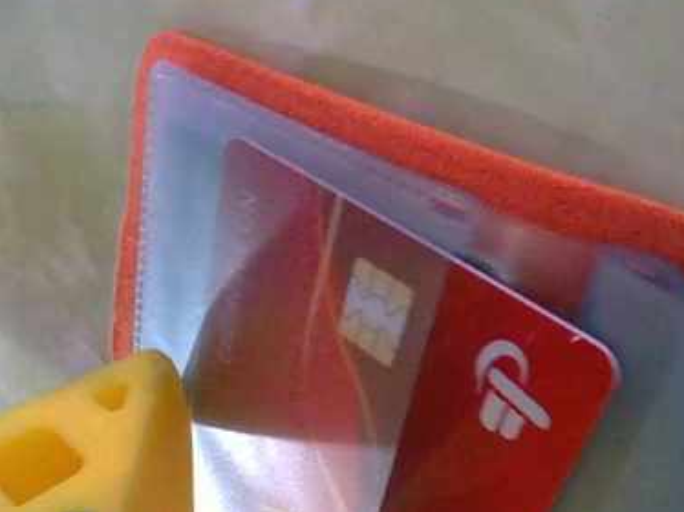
[request] How far into the scene is the spot at pixel 423,253, counting from the camera? Measure in metres. Leave out the unit.
[reply] 0.081
[request] How far are the spot at pixel 503,37 and the spot at pixel 116,432 from each other? Measure in metres. Leave out the unit.
[reply] 0.064
[request] Which sits closer to the camera, the spot at pixel 681,353 or the spot at pixel 128,209, in this frame?
[reply] spot at pixel 681,353
[request] is the spot at pixel 503,37 more distant from the lens than the spot at pixel 32,256
[reply] No
[request] I need to know if the spot at pixel 288,454 is closer than 0.06 m to the camera.
[reply] No
[request] Camera distance of the spot at pixel 116,432? Measure in metres. Leave out the unit.
[reply] 0.087
